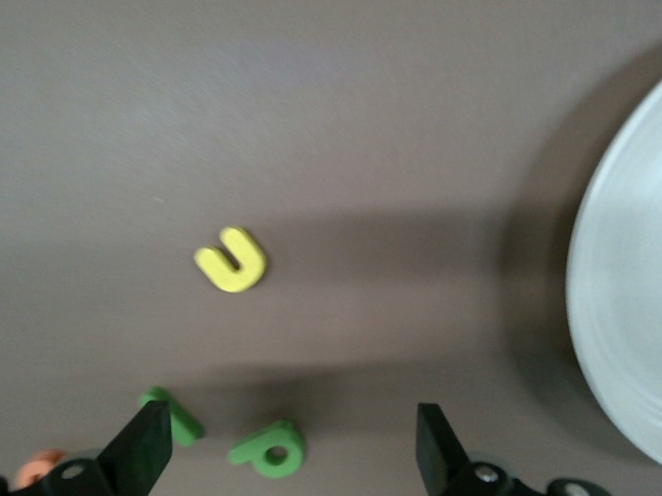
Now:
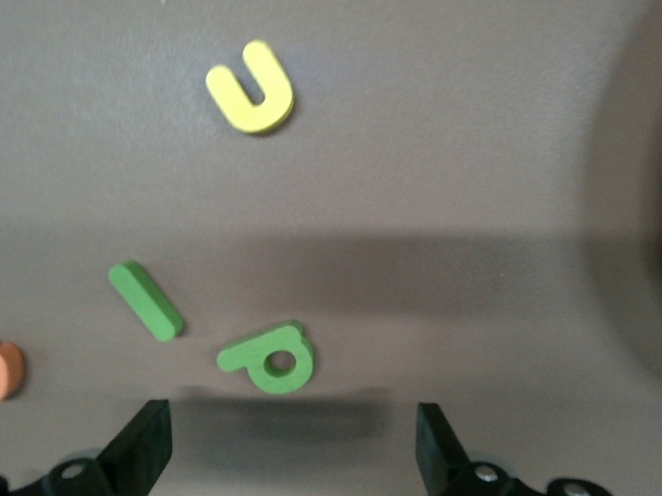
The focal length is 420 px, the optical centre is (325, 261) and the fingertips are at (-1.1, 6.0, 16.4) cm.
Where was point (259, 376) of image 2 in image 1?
[261, 467]
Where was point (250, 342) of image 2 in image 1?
[252, 441]
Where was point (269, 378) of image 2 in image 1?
[269, 467]
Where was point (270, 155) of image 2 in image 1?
[252, 303]
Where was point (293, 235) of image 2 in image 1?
[277, 360]
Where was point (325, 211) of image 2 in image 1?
[299, 341]
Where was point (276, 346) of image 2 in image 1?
[272, 443]
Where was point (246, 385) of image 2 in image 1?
[252, 471]
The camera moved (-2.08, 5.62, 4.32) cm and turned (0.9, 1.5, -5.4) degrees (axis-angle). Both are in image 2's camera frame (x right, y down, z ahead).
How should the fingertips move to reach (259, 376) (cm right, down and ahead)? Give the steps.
Match in image 1: (261, 467)
Lens distortion: small
Without the rotation = (261, 467) rotated by (-0.9, -1.5, 5.4) degrees = (229, 469)
Parallax in y = 469 − 376 = 93 px
Pixels from centre = 469 − 261 = 208 px
Depth = (focal length × move down − pixels from centre × move ahead) / parallax = (420 × 5.62 − 208 × 4.32) / 93 = (2360.4 − 898.56) / 93 = 1461.84 / 93 = 15.7 cm
Right of the camera = (x − centre x) × depth / focal length = (259 − 325) × 15.7 / 420 = -2.5 cm
Down from the camera = (y − centre y) × depth / focal length = (376 − 261) × 15.7 / 420 = 4.3 cm
From the fingertips = (right, down, depth) − fingertips = (-2.5, 4.3, 15.7) − (-1.1, 6.0, 16.4) = (-1.4, -1.7, -0.7) cm
If I closed now, would that point be between the fingertips? maybe
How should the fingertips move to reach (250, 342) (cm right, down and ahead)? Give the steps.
Match in image 1: (252, 441)
Lens distortion: small
Without the rotation = (252, 441) rotated by (-0.9, -1.5, 5.4) degrees = (223, 442)
Parallax in y = 442 − 342 = 100 px
Pixels from centre = 442 − 261 = 181 px
Depth = (focal length × move down − pixels from centre × move ahead) / parallax = (420 × 5.62 − 181 × 4.32) / 100 = (2360.4 − 781.92) / 100 = 1578.48 / 100 = 15.8 cm
Right of the camera = (x − centre x) × depth / focal length = (250 − 325) × 15.8 / 420 = -2.8 cm
Down from the camera = (y − centre y) × depth / focal length = (342 − 261) × 15.8 / 420 = 3.0 cm
From the fingertips = (right, down, depth) − fingertips = (-2.8, 3.0, 15.8) − (-1.1, 6.0, 16.4) = (-1.7, -3.0, -0.6) cm
If I closed now, would that point be between the fingertips? no
